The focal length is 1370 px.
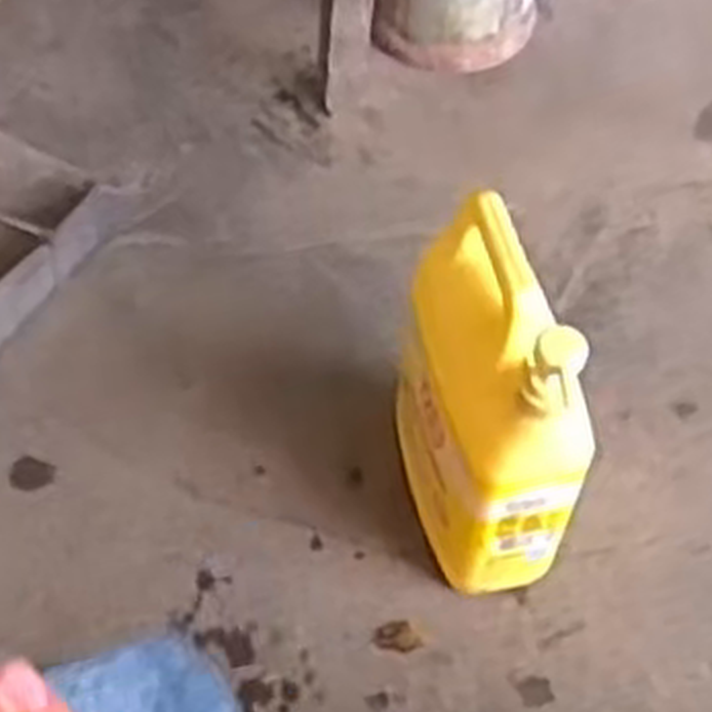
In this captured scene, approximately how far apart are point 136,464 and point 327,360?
0.173 meters

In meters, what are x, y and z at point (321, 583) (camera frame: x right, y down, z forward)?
(-0.026, 0.165, 0.988)

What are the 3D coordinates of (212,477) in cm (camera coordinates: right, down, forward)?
(-11.0, 9.2, 103.4)

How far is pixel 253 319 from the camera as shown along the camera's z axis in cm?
111.0

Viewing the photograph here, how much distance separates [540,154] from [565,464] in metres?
0.443

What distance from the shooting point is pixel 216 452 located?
104.3 centimetres

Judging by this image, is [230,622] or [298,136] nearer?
[230,622]

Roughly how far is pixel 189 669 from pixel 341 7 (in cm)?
83.0

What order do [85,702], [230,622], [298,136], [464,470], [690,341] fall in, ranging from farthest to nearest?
[298,136] > [690,341] > [230,622] > [464,470] > [85,702]

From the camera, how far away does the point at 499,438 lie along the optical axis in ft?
2.736

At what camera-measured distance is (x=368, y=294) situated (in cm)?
112.4

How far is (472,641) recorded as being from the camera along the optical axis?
0.962 m

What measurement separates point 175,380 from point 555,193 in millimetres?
374

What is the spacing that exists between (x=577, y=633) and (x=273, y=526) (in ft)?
0.754

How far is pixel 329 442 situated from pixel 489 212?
266 millimetres

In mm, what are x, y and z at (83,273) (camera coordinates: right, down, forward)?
(-227, -68, 1123)

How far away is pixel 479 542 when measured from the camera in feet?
2.997

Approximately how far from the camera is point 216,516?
3.334 ft

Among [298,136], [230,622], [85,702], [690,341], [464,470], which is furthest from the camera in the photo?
[298,136]

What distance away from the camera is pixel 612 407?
1085mm

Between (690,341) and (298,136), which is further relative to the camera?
(298,136)

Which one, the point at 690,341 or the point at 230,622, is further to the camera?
the point at 690,341

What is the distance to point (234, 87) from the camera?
1260 mm
